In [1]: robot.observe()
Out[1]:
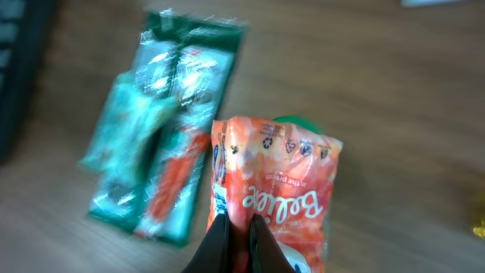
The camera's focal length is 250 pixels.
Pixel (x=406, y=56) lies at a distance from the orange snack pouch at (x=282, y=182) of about 10.3 inches.
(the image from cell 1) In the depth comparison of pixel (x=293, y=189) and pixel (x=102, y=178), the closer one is pixel (x=293, y=189).
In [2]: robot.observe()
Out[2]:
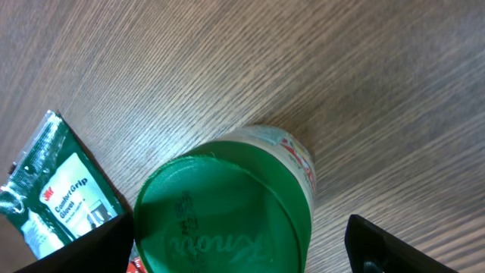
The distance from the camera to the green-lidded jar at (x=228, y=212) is 3.2 inches.
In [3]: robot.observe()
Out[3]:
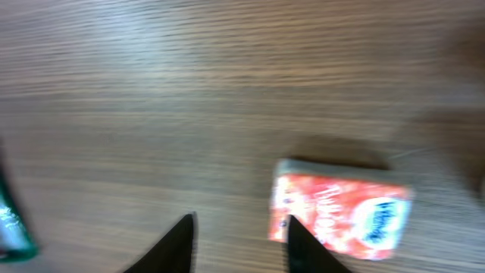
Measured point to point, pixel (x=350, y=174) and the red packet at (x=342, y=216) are 1.1 inches apart.
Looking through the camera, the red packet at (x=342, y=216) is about 5.9 inches away.
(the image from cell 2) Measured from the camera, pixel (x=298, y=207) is 3.3 inches away.
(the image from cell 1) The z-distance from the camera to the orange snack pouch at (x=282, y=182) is 3.9 inches.
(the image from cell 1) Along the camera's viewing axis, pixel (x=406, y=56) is 10.6 inches out.
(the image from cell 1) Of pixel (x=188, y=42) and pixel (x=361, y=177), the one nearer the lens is pixel (x=361, y=177).
